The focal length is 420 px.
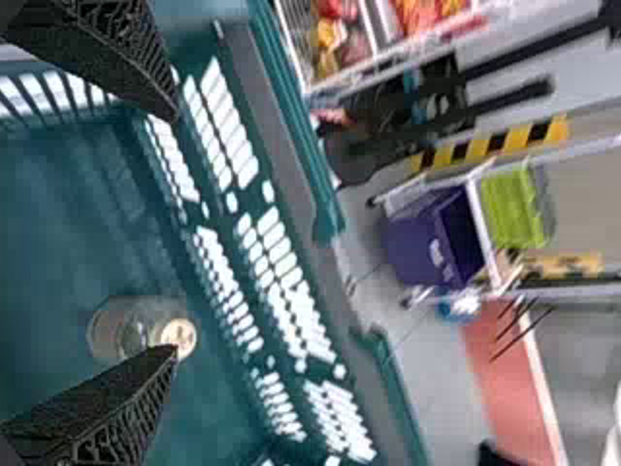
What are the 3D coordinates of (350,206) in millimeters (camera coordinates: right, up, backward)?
(190, 123, -1964)

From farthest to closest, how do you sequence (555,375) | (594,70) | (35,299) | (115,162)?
(555,375) > (594,70) > (115,162) > (35,299)

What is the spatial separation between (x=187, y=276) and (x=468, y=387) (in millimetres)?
2497

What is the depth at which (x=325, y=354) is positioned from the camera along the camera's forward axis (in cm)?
37.7

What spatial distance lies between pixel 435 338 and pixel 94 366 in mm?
2169

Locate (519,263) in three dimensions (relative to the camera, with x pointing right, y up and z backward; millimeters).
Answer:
(973, -141, -1876)

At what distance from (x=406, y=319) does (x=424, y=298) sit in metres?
0.160

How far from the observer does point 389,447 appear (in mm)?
361

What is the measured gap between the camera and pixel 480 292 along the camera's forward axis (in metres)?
2.304

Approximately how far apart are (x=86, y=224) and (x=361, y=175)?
1519mm

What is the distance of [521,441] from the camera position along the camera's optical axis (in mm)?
2687

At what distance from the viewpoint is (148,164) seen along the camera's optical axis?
0.464 m

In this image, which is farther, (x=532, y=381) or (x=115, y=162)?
(x=532, y=381)

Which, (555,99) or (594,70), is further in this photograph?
(555,99)

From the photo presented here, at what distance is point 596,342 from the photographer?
325.8cm

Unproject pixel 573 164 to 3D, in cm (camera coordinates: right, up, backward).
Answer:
(112.6, 29.6, -169.5)

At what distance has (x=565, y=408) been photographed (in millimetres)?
3547

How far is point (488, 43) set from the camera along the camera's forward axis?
1.767 metres

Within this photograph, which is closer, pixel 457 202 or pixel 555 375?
pixel 457 202

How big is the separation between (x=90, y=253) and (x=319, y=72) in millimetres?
1151

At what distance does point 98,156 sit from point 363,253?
5.299ft

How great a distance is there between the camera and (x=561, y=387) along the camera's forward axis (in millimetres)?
3537

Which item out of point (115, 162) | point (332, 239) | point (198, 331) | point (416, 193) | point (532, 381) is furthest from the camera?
point (532, 381)
